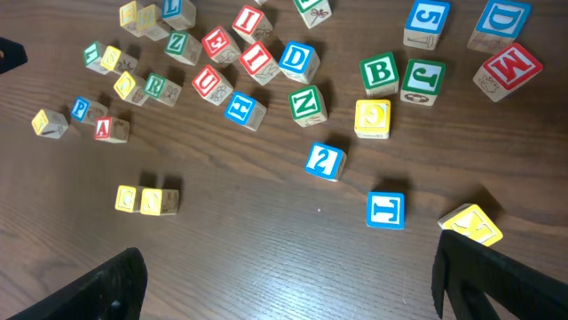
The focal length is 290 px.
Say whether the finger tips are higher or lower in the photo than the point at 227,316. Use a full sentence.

In the photo, the finger tips appear higher than the point at 227,316.

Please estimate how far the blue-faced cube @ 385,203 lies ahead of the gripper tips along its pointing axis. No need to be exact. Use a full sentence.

The gripper's remaining advance to be level with the blue-faced cube @ 385,203 is 5 in.

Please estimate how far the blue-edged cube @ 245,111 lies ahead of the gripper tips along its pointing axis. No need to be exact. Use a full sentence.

The gripper's remaining advance to be level with the blue-edged cube @ 245,111 is 9 in.

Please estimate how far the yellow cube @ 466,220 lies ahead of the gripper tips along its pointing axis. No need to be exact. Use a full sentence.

The gripper's remaining advance to be level with the yellow cube @ 466,220 is 4 in.

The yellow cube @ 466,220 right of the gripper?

Yep.

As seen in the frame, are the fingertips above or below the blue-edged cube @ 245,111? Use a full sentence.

The fingertips appear below the blue-edged cube @ 245,111 in the frame.

